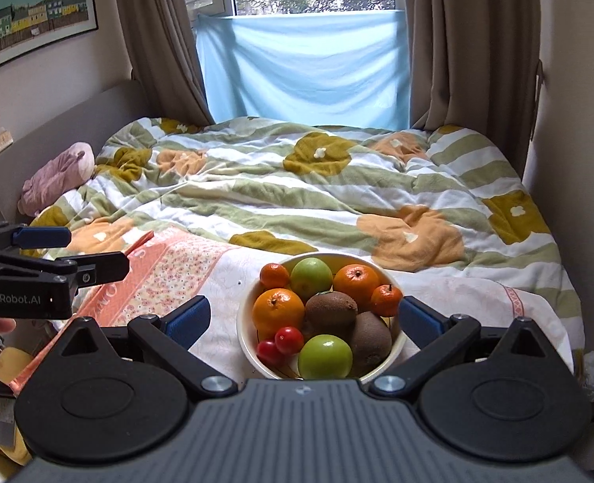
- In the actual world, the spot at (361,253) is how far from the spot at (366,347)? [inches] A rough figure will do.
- It comes to 17 inches.
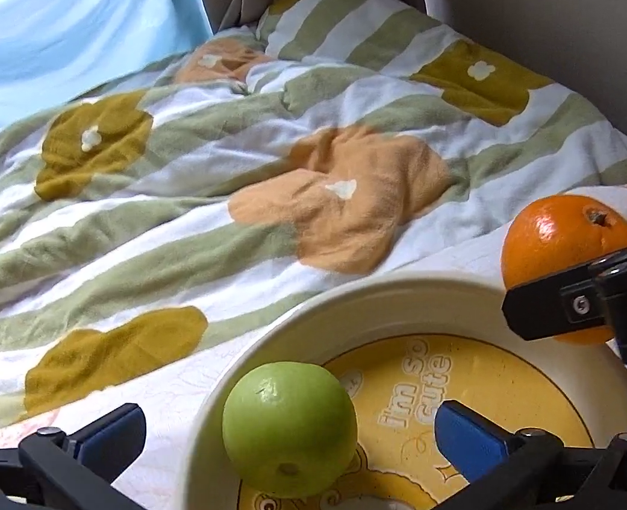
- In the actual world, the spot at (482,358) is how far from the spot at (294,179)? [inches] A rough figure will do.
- It comes to 17 inches.
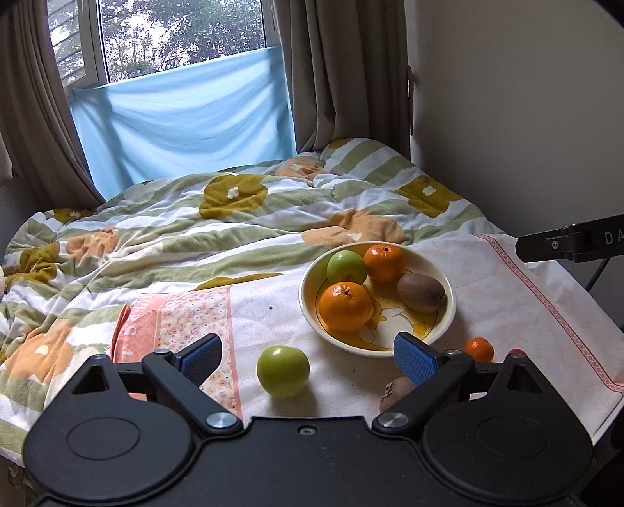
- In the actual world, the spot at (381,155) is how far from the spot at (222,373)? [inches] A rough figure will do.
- It comes to 42 inches.
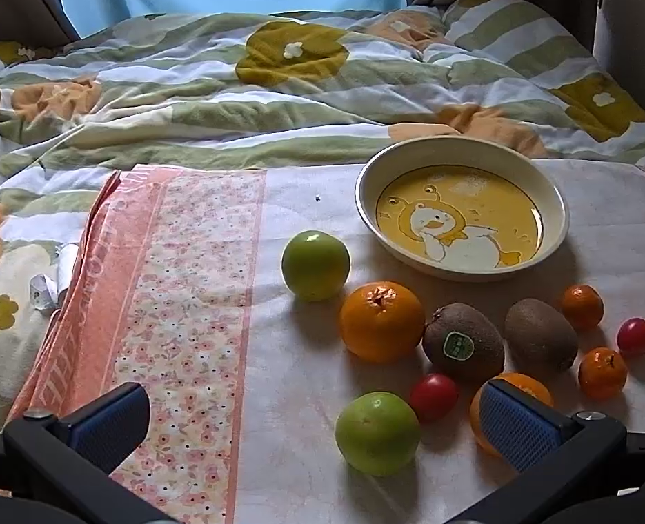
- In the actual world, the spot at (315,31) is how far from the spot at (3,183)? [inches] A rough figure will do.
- It comes to 30 inches.
